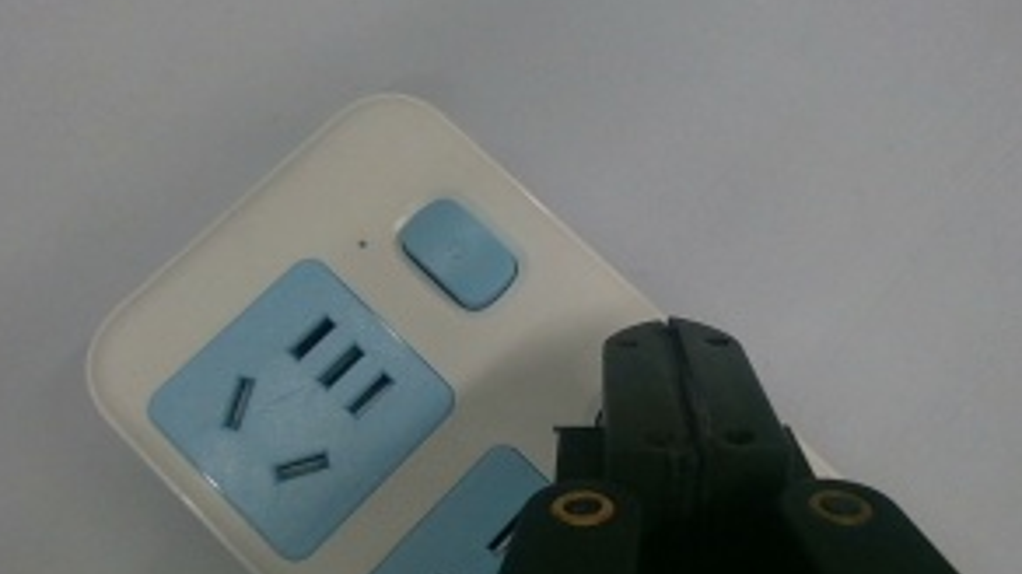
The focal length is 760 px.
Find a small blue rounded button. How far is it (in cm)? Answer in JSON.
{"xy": [460, 253], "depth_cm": 11.9}
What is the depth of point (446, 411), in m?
0.115
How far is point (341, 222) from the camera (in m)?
0.120
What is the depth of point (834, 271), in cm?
15.5
